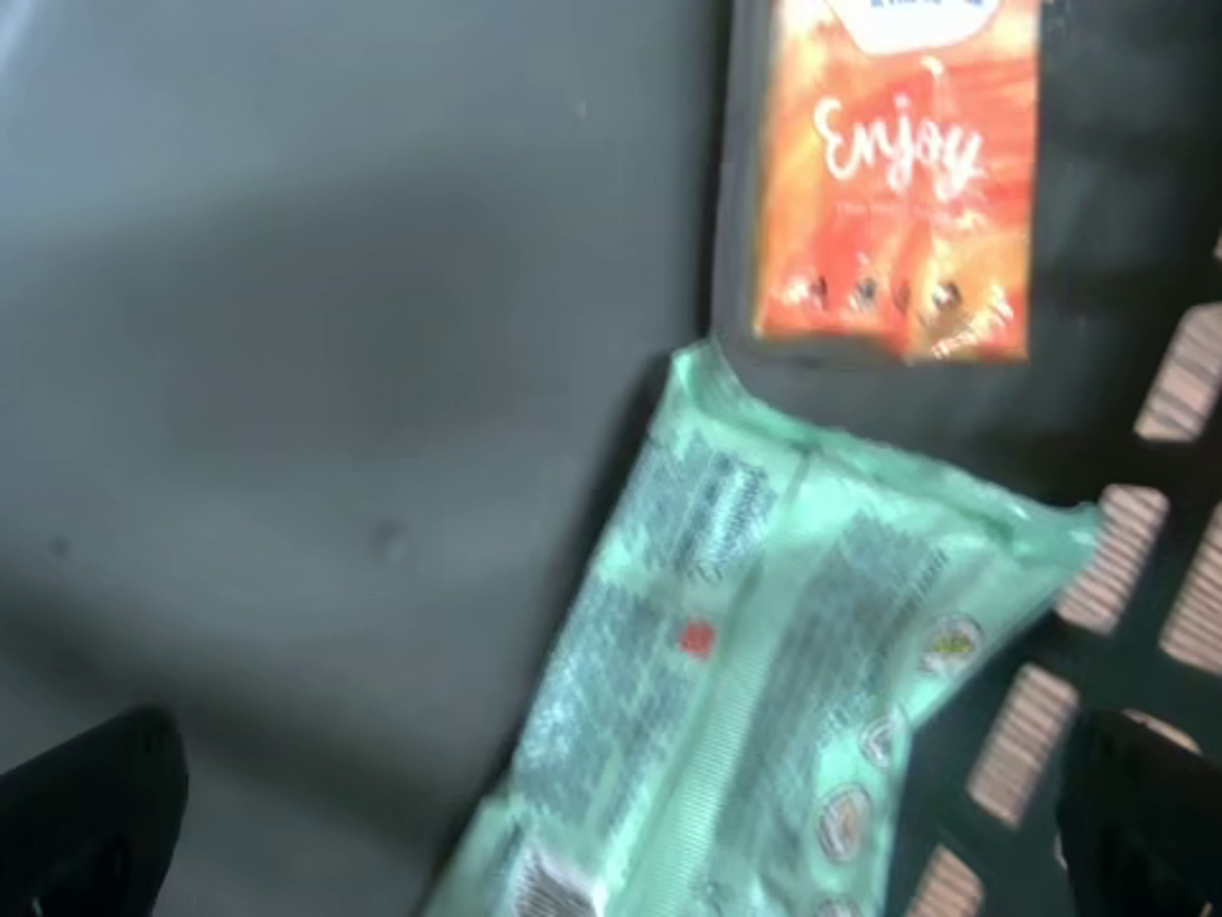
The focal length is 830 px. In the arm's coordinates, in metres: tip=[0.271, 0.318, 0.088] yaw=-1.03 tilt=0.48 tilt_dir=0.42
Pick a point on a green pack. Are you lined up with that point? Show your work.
Green pack: at (747, 661)
Going straight down, the gripper lands at: (586, 664)
Gap right in the image ~ 0.027 m
Gap up in the image ~ 0.002 m
Image right, in the arm's axes = (cos(yaw), sin(yaw)) = (cos(-1.03), sin(-1.03)) = (0.515, -0.857)
Image up, in the arm's axes = (-sin(yaw), cos(yaw)) = (0.857, 0.515)
Move = gap right * image right + gap up * image up = 0.027 * (0.515, -0.857) + 0.002 * (0.857, 0.515) = (0.016, -0.022) m
Goal = tip + move = (0.271, 0.318) + (0.016, -0.022) = (0.287, 0.296) m
Length of the move = sqrt(0.016**2 + (-0.022)**2) = 0.027 m
Lined up (within 0.02 m)? 0.027 >= 0.02, so no
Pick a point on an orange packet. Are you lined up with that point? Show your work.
Orange packet: at (892, 169)
Going straight down, the gripper lands at: (586, 664)
Gap right in the image ~ 0.049 m
Gap up in the image ~ 0.082 m
Image right, in the arm's axes = (cos(yaw), sin(yaw)) = (cos(-1.03), sin(-1.03)) = (0.515, -0.857)
Image up, in the arm's axes = (-sin(yaw), cos(yaw)) = (0.857, 0.515)
Move = gap right * image right + gap up * image up = 0.049 * (0.515, -0.857) + 0.082 * (0.857, 0.515) = (0.096, 0.000) m
Goal = tip + move = (0.271, 0.318) + (0.096, 0.000) = (0.367, 0.318) m
Length of the move = sqrt(0.096**2 + 0.000**2) = 0.096 m
Lined up (within 0.02 m)? 0.096 >= 0.02, so no
